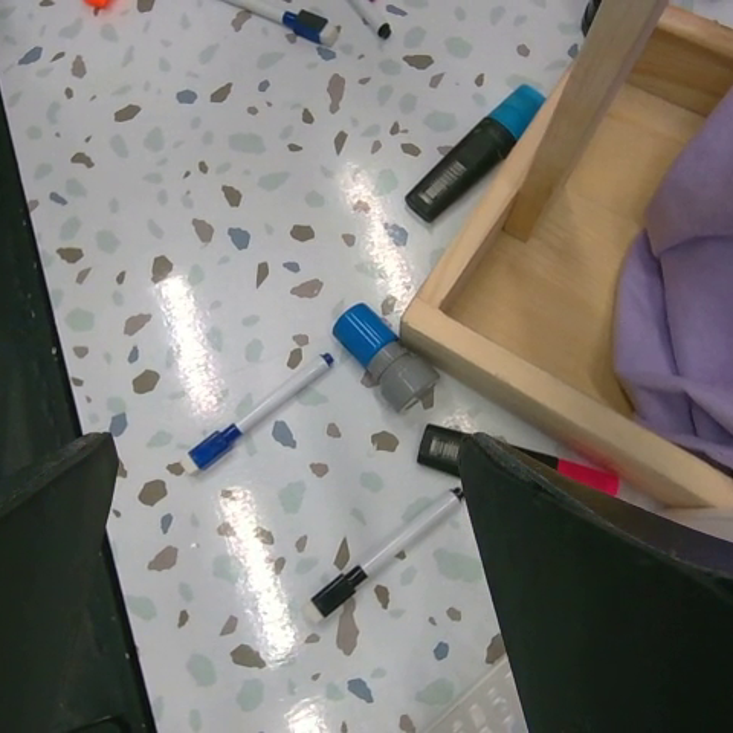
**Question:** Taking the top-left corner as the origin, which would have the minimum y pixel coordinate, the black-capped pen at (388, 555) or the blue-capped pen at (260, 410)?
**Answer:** the blue-capped pen

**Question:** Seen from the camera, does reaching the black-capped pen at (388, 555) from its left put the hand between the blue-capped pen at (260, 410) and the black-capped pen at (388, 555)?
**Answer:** yes

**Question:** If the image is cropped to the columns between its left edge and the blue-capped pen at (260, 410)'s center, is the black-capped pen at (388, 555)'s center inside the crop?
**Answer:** no

